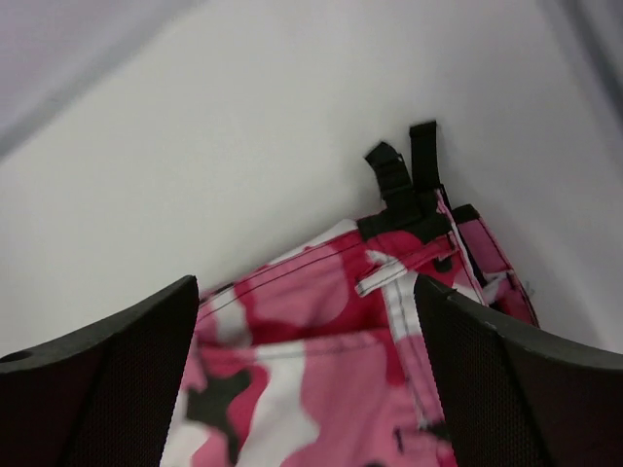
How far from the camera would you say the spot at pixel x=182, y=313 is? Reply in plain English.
Judging by eye, the spot at pixel x=182, y=313 is 13.2 cm from the camera.

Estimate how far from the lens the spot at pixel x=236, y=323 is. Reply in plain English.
The spot at pixel x=236, y=323 appears at a camera distance of 23.1 cm.

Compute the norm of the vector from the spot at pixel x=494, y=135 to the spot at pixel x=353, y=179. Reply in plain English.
The distance separating the spot at pixel x=494, y=135 and the spot at pixel x=353, y=179 is roughly 8.4 cm.

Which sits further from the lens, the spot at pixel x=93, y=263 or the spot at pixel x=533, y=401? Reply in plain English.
Of the spot at pixel x=533, y=401 and the spot at pixel x=93, y=263, the one with the larger depth is the spot at pixel x=93, y=263.

